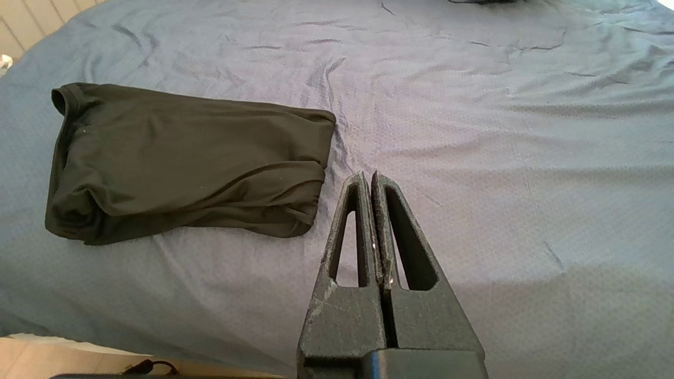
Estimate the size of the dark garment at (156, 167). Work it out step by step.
Actual size ~ 32.7 cm
Edge pixels: (52, 162), (324, 176)
Size in the image = sqrt((324 - 52)**2 + (176 - 162)**2) = 272 px
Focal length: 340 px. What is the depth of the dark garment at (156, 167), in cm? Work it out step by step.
Distance = focal length * actual size / size in the image = 340 * 32.7 / 272 = 40.9 cm
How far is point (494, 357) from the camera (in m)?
0.347
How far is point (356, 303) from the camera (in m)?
0.077
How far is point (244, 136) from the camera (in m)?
0.461
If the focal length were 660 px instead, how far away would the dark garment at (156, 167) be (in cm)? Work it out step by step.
Distance = focal length * actual size / size in the image = 660 * 32.7 / 272 = 79.3 cm
